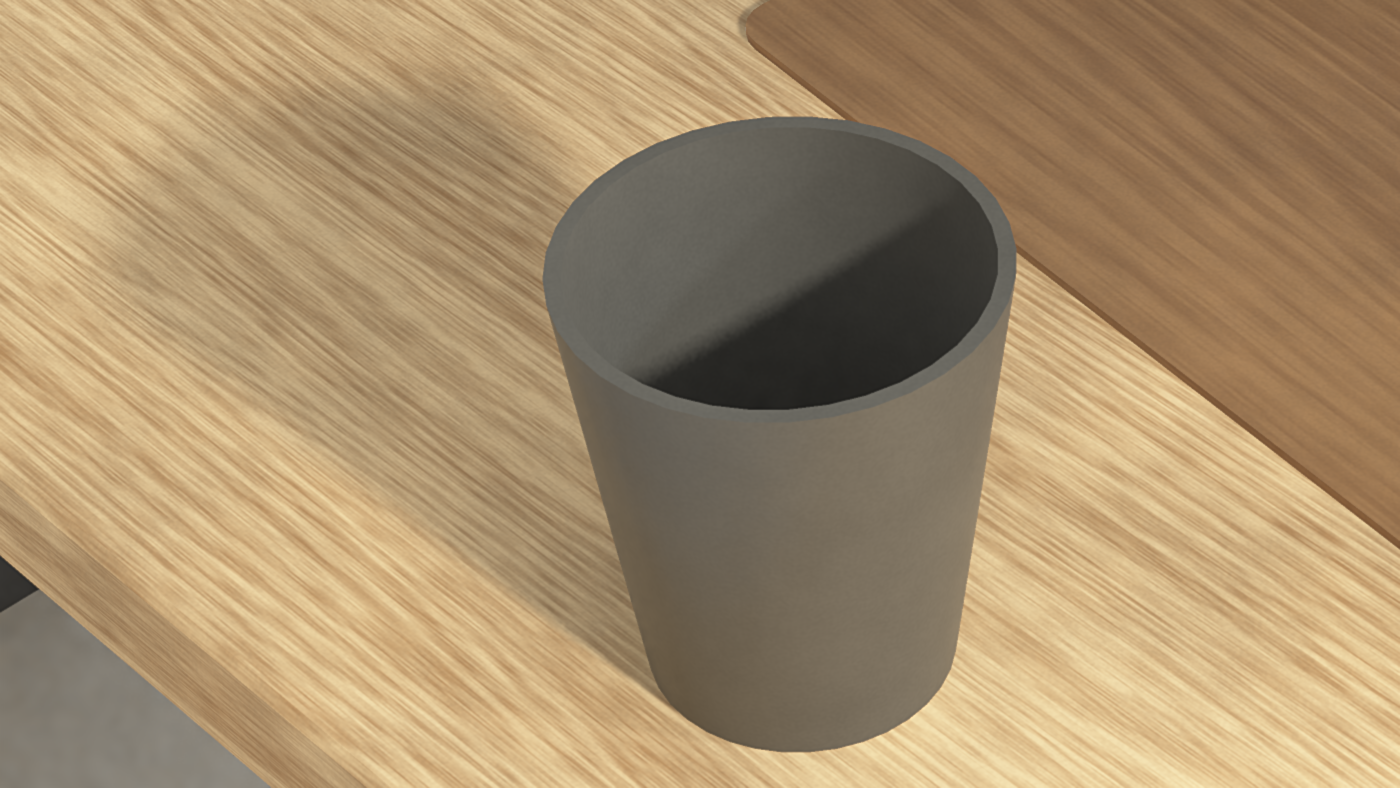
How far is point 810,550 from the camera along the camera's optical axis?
76.8cm

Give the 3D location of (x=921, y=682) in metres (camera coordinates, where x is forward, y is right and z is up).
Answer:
(0.809, 0.038, -0.050)

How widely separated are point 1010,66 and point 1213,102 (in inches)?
1.66

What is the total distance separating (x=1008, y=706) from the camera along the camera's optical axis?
0.815m

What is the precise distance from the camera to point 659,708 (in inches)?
32.27

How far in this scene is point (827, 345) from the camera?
822 mm

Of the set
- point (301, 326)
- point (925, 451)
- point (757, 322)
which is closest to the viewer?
point (925, 451)

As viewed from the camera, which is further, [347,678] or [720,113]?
[720,113]

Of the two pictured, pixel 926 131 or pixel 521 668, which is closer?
pixel 521 668

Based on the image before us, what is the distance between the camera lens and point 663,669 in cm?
81.2

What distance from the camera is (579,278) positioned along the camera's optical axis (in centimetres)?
78.5

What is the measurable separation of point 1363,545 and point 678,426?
15.3cm

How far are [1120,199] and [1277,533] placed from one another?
0.096 m

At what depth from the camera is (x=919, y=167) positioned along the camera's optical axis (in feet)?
2.600

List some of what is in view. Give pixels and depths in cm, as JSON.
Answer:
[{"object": "cup", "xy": [802, 511], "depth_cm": 76.0}]

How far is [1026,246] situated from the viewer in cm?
90.4

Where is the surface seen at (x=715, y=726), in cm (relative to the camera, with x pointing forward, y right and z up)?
(81.1, 0.3, -5.7)

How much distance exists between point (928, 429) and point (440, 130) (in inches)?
8.48
